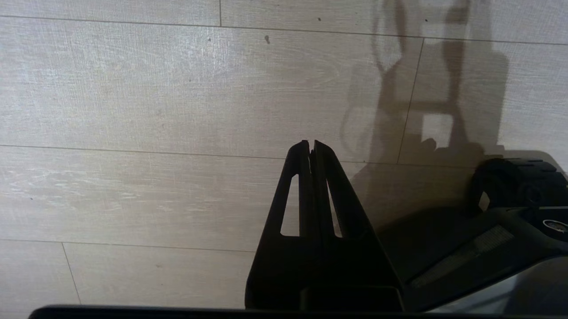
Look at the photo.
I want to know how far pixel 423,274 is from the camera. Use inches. 12.8 inches
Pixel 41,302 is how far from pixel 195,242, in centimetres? 38.5 centimetres
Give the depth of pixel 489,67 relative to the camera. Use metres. 0.418 metres
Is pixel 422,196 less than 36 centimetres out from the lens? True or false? false
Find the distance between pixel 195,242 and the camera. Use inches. 21.5 inches
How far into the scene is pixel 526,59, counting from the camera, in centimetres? 41.4 centimetres
